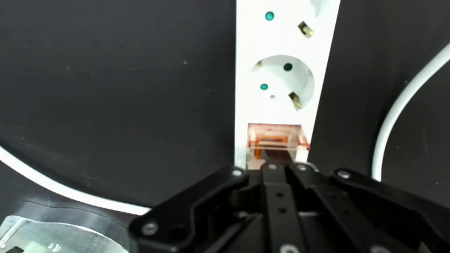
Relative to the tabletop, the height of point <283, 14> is 3.1cm.
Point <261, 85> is 2.4cm above the tabletop.
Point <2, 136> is 0.0cm above the tabletop.
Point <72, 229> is 1.9cm above the tabletop.
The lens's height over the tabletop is 17.6cm.
